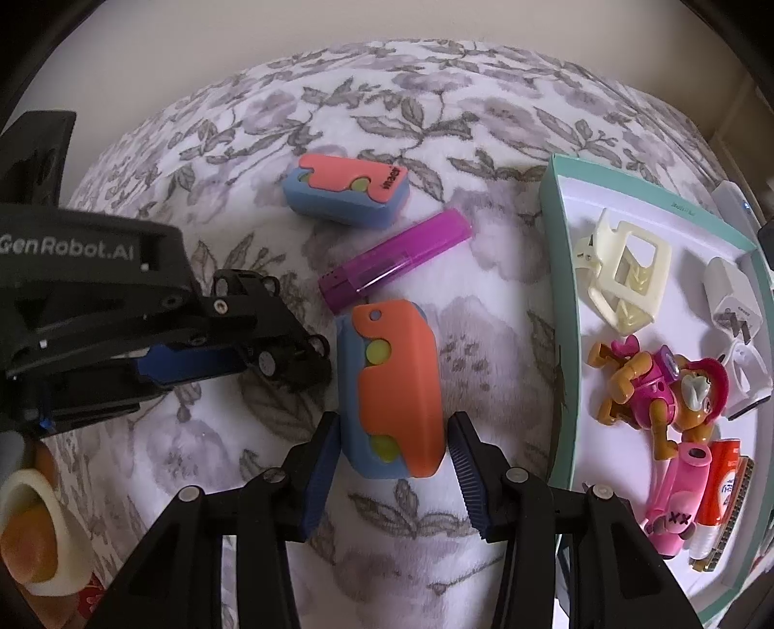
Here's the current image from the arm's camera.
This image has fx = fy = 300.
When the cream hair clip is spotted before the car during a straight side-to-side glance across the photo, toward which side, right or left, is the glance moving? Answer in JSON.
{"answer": "left"}
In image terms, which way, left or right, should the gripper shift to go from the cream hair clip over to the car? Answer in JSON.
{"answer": "left"}
